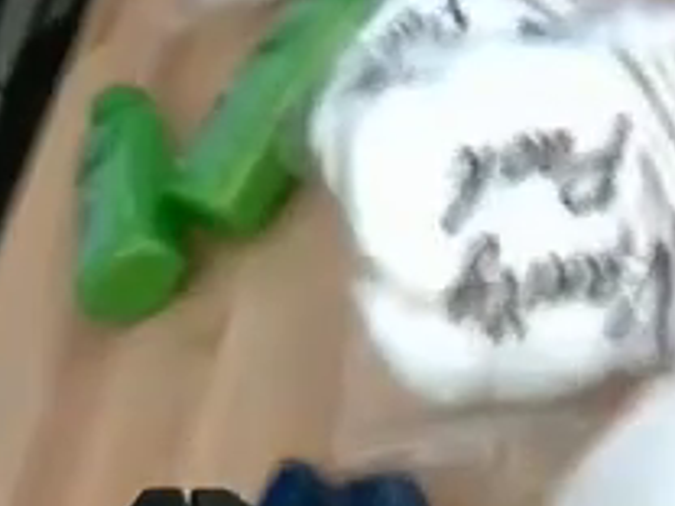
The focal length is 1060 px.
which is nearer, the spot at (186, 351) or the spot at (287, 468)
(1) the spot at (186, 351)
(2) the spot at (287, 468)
2
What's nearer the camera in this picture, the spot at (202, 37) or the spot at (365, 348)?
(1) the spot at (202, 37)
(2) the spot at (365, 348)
2
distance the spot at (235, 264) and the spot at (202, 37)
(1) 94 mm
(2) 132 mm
2
